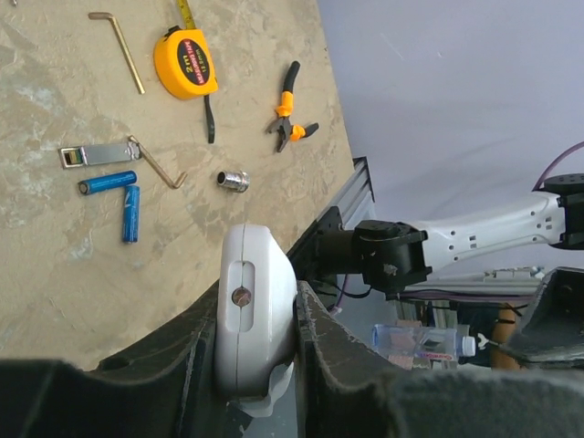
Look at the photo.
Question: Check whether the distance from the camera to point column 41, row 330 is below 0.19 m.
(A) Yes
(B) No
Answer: B

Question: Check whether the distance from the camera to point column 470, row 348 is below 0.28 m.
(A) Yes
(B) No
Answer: B

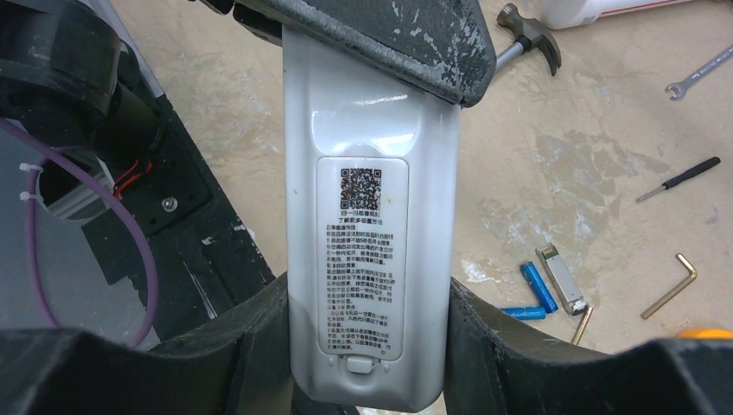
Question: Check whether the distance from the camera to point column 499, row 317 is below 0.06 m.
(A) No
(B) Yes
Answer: A

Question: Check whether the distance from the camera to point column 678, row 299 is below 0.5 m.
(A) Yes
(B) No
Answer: A

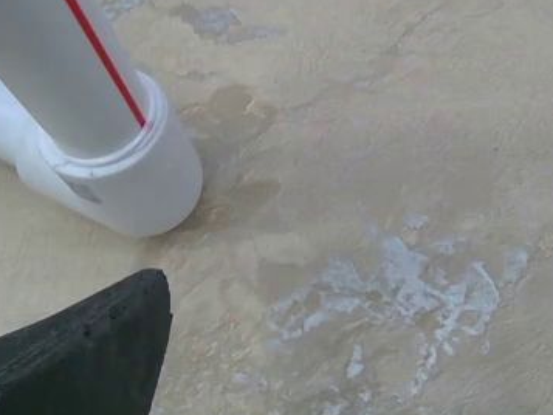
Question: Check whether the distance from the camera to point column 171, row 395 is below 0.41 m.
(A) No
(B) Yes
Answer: B

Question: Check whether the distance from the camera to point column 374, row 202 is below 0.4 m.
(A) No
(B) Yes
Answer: B

